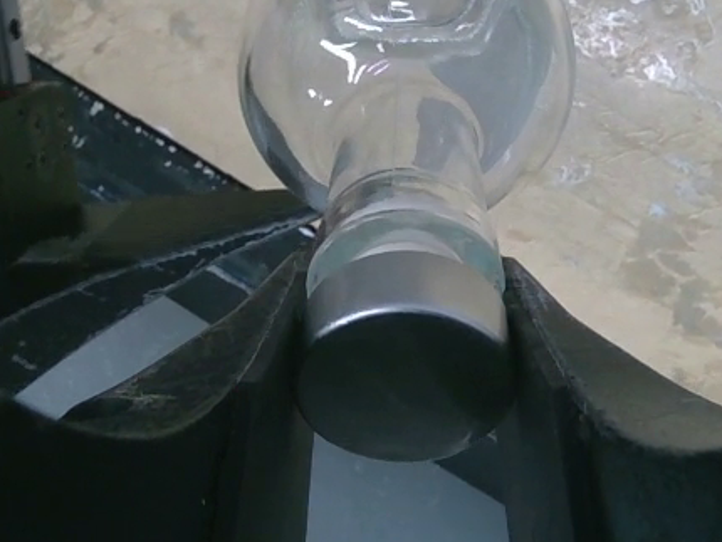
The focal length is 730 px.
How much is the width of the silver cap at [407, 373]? Approximately 3.0 centimetres
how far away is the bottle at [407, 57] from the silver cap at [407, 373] Approximately 8.5 centimetres
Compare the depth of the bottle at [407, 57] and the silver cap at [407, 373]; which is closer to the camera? The silver cap
